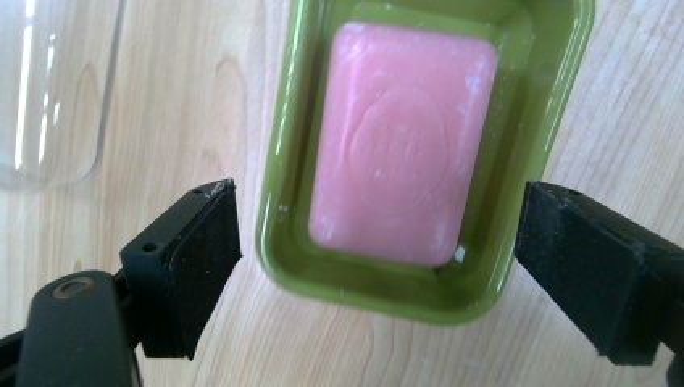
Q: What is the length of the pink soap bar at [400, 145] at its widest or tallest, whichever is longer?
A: 7.6 cm
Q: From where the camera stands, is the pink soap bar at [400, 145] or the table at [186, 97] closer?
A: the pink soap bar
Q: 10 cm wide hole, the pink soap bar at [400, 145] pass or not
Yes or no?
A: yes
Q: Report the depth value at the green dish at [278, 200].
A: 12.9 cm
